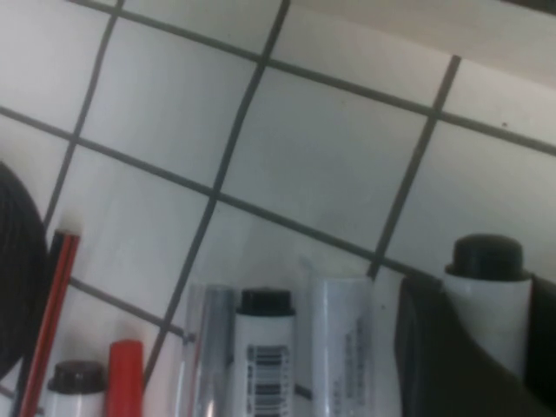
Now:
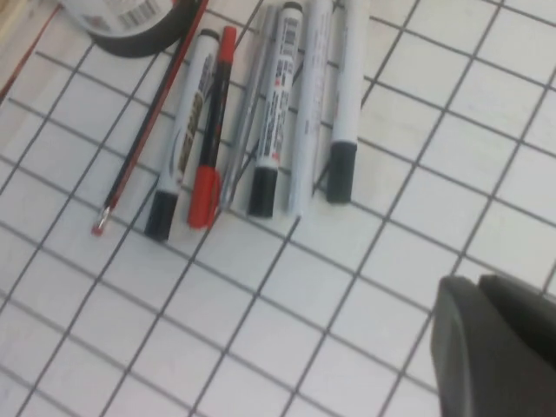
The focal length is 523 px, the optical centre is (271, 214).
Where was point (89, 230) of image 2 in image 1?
out of view
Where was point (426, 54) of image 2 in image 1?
out of view
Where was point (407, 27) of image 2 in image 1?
out of view
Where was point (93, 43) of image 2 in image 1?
out of view
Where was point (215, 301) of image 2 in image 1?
out of view
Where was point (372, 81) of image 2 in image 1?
out of view
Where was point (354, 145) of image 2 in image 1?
out of view
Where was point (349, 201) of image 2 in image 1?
out of view
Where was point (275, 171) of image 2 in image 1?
out of view
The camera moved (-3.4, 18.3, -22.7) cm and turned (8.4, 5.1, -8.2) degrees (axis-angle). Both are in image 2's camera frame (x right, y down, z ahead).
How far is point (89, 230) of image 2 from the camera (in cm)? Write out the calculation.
Same point in image 1: out of view, so can't triangulate
Estimated depth: about 35.4 cm
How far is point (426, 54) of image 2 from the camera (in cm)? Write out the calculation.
Same point in image 1: out of view, so can't triangulate
Estimated depth: about 34.7 cm
